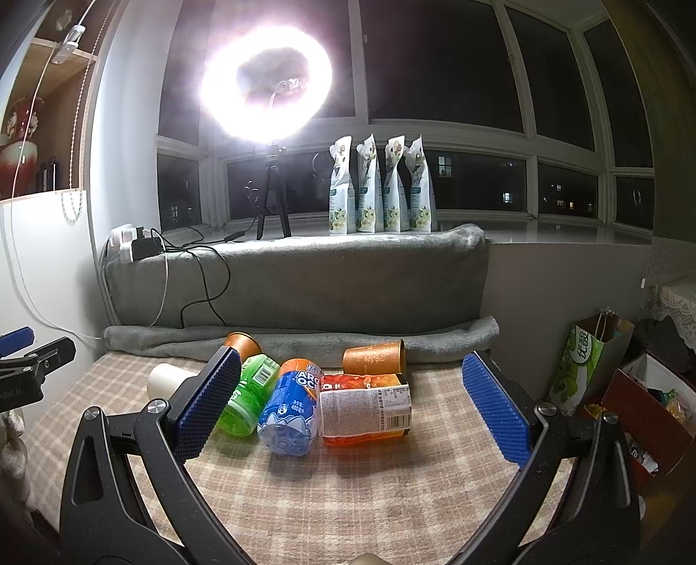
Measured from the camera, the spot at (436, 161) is 114.7 centimeters away.
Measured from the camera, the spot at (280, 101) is 47.0 centimeters away.
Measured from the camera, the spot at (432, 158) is 114.4 centimeters away.
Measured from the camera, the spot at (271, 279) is 45.1 centimeters away.
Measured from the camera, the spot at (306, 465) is 24.2 centimeters away.
